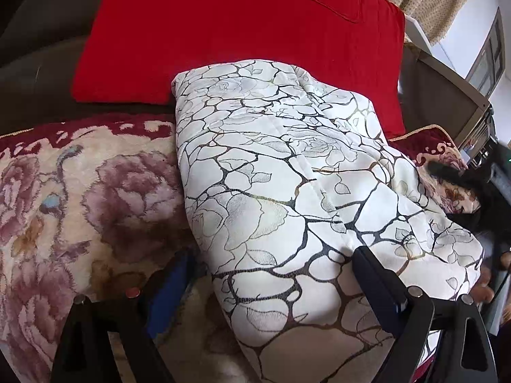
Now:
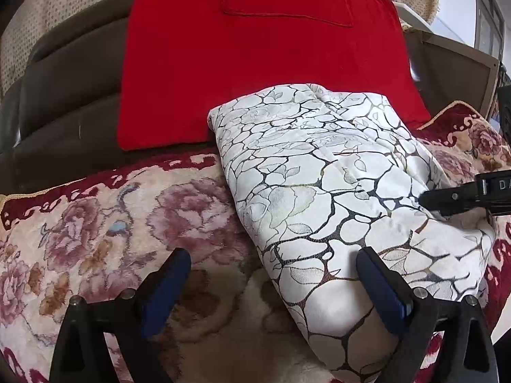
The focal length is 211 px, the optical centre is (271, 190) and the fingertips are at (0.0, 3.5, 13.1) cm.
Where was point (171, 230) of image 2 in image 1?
[108, 215]
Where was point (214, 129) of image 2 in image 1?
[176, 96]
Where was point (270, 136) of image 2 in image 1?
[238, 118]
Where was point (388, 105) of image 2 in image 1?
[372, 112]
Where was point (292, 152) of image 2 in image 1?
[263, 149]
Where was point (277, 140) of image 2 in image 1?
[247, 127]
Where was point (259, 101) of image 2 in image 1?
[233, 71]
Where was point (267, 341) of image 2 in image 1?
[210, 363]
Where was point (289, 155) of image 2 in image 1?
[259, 153]
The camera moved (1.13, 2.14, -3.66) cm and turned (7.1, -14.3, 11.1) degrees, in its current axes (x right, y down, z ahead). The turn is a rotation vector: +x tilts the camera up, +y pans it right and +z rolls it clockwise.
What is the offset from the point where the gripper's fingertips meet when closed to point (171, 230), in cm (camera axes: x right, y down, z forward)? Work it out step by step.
Match in image 1: (108, 215)
Lens distortion: too large to triangulate
Depth by eye ≈ 19.9 cm
Right of the camera ≈ -10.4 cm
Down from the camera ≈ 4.1 cm
Offset = (right, down, depth) − fingertips = (-10.4, 4.1, 19.9) − (0.0, 3.5, 13.1) = (-10.4, 0.6, 6.8) cm
Is that point where the fingertips would close? no
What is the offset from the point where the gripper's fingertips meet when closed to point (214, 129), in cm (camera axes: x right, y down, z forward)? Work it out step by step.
Match in image 1: (176, 96)
Lens distortion: too large to triangulate
Depth by eye ≈ 31.4 cm
Right of the camera ≈ -9.1 cm
Down from the camera ≈ -9.7 cm
Offset = (right, down, depth) − fingertips = (-9.1, -9.7, 31.4) − (0.0, 3.5, 13.1) = (-9.1, -13.2, 18.3) cm
Is that point where the fingertips would close? no
